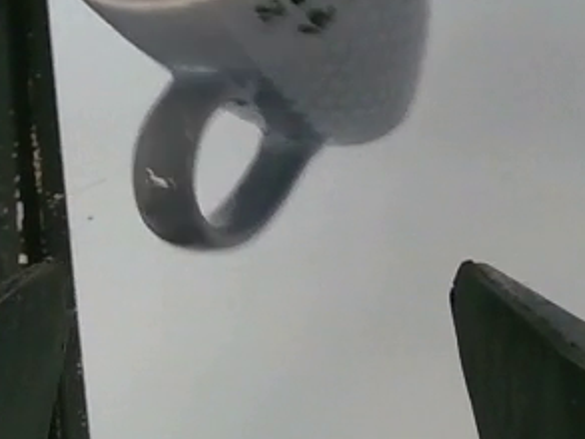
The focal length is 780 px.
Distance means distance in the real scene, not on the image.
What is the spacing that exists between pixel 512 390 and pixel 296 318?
0.295m

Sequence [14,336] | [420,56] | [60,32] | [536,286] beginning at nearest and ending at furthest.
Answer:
1. [14,336]
2. [420,56]
3. [536,286]
4. [60,32]

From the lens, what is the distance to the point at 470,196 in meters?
0.401

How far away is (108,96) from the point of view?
42.5 cm

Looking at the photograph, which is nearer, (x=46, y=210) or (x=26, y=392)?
(x=26, y=392)

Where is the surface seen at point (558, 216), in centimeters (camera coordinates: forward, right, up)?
(39.6, 13.3, 0.2)

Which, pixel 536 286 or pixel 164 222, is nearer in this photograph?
pixel 164 222

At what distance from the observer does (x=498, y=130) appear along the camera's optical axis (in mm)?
401

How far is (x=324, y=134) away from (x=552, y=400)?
9.4cm

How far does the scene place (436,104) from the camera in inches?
15.94

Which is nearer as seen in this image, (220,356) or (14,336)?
(14,336)

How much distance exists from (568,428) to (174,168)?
0.259ft

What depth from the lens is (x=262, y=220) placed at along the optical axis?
6.29 inches

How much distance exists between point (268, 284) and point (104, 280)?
0.293 ft

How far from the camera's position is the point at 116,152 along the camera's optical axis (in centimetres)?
42.3

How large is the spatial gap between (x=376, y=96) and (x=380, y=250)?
9.23 inches

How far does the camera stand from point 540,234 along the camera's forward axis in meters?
0.397

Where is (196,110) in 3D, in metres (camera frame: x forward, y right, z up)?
(0.143, -0.018, 0.020)

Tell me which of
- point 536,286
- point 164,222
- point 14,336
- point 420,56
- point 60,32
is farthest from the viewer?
point 60,32

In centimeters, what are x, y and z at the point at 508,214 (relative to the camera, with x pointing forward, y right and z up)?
(39.9, 10.9, 0.3)

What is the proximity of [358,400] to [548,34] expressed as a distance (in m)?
0.211

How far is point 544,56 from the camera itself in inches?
15.76

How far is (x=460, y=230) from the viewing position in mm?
401
